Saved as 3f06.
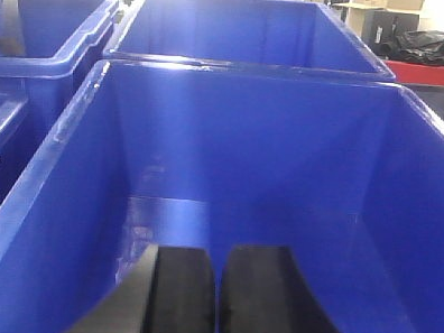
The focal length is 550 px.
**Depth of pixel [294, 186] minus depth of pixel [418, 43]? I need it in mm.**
Approximately -1961 mm

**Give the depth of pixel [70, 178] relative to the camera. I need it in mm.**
Approximately 431 mm

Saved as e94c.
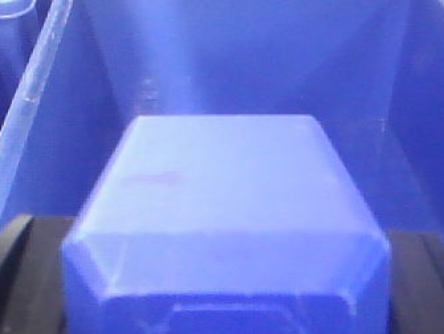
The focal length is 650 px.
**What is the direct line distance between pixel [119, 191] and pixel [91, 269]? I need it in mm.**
Approximately 17 mm

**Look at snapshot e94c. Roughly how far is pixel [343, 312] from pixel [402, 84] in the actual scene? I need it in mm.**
Approximately 609 mm

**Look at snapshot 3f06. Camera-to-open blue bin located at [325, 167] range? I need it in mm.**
Approximately 664 mm

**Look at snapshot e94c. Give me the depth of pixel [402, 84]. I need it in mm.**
Approximately 654 mm

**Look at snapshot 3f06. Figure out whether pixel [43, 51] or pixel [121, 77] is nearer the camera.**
Pixel [121, 77]

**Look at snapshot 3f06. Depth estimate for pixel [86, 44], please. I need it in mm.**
Approximately 597 mm

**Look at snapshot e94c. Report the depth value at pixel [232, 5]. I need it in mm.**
Approximately 623 mm

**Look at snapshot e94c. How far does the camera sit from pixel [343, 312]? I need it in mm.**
Approximately 76 mm

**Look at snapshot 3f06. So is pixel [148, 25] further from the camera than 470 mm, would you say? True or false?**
True

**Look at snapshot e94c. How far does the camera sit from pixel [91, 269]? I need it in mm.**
Approximately 78 mm

